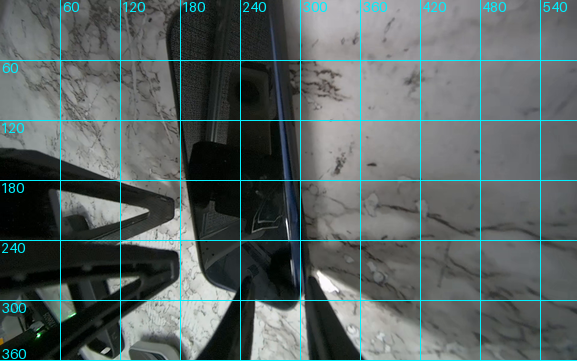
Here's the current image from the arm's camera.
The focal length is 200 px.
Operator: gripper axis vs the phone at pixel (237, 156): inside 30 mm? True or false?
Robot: false
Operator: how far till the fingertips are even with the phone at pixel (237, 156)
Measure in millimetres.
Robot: 33
